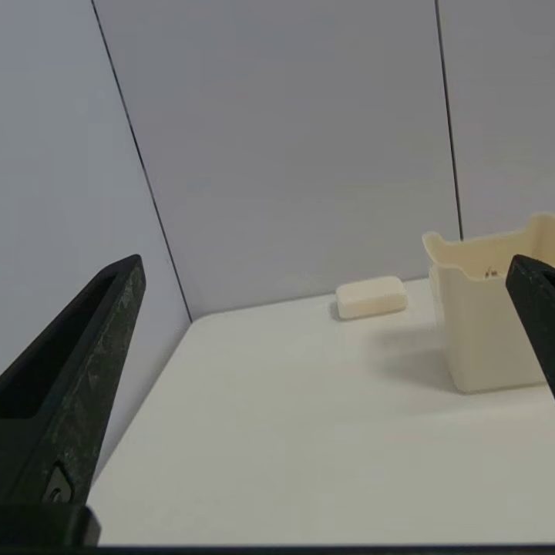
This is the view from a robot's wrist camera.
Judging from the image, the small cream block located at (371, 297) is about 88 millimetres long.
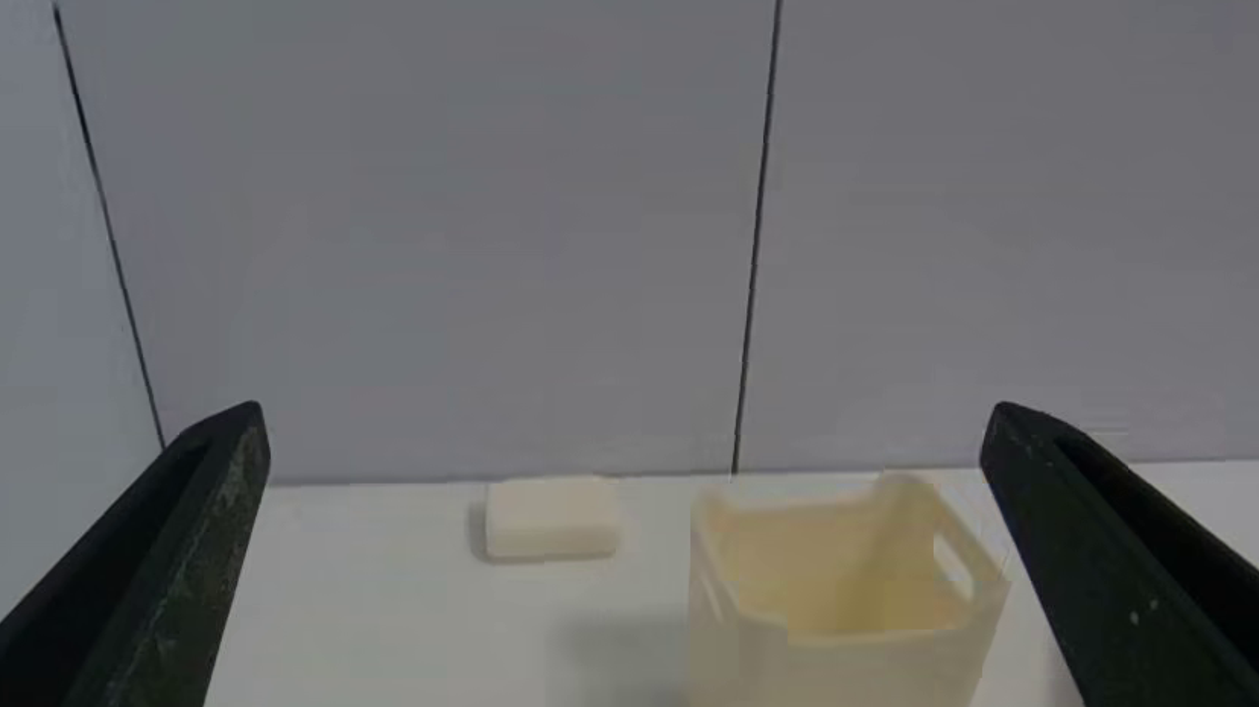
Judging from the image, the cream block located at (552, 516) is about 88 millimetres long.
